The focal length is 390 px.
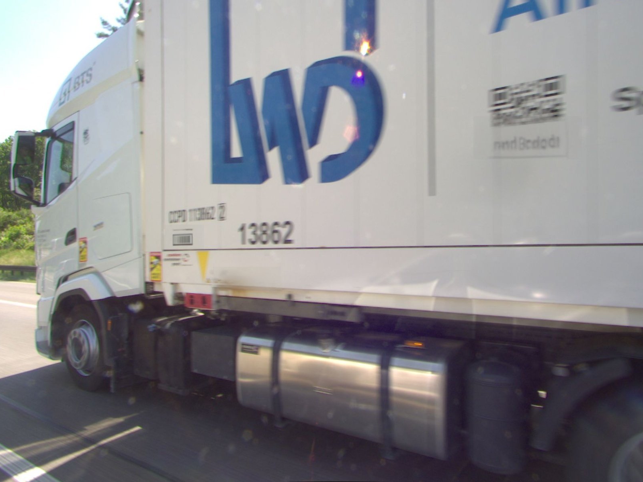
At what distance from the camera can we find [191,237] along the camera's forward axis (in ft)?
10.7

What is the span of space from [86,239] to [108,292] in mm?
757

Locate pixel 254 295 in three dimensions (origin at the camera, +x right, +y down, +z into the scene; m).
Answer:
(-0.49, 0.38, 2.87)

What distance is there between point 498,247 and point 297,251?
1.24 metres

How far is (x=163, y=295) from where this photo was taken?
3.50 metres

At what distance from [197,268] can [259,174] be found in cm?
94

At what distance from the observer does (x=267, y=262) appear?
2.81 metres

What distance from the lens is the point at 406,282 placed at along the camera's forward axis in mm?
2223

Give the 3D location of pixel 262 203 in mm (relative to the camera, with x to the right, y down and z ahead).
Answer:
(-421, -257, 2833)

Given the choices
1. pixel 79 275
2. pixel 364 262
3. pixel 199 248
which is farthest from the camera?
pixel 79 275

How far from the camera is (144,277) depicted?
145 inches

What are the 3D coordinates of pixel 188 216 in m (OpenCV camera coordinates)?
(-1.09, -0.19, 3.29)

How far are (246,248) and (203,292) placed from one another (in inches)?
24.9

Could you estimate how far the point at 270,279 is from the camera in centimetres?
280

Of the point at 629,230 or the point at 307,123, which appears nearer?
the point at 629,230

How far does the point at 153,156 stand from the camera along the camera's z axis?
3.61 metres

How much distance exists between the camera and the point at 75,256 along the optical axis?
4.40 meters

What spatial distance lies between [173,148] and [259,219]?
123 cm

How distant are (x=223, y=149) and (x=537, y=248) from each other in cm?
228

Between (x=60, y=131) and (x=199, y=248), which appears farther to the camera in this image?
(x=60, y=131)

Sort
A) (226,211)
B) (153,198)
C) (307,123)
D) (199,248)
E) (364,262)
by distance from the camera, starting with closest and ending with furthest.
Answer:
1. (364,262)
2. (307,123)
3. (226,211)
4. (199,248)
5. (153,198)

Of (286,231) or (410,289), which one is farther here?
(286,231)

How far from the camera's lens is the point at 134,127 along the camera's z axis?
3.82 m
